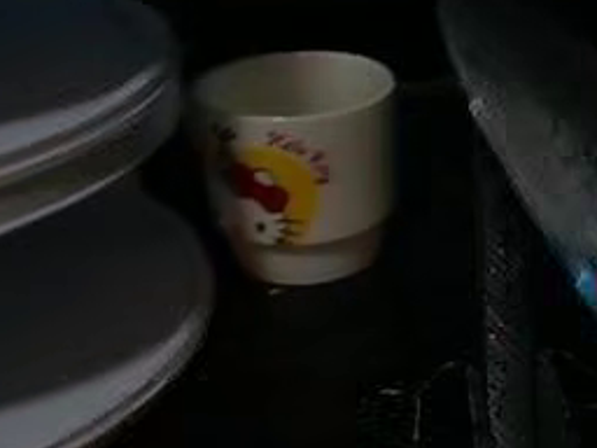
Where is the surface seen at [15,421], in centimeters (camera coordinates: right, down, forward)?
(-9.1, 6.4, 32.3)

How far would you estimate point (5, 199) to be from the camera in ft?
0.873

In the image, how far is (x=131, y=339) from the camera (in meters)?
0.353

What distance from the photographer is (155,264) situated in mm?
392

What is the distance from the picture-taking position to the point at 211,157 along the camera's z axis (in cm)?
39.2

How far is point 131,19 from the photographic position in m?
0.355

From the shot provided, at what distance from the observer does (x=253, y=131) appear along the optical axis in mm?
373

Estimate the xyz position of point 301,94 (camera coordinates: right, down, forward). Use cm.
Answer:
(0.3, -5.7, 42.5)

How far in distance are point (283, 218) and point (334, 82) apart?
70 millimetres

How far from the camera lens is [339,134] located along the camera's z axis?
37.0cm

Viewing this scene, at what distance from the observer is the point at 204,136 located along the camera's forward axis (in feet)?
1.273

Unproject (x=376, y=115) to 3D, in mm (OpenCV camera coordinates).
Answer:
(32, -43, 377)

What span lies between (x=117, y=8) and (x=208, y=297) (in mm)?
113

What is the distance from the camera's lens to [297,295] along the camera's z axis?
16.05 inches

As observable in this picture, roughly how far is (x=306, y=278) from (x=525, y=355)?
32.5 centimetres
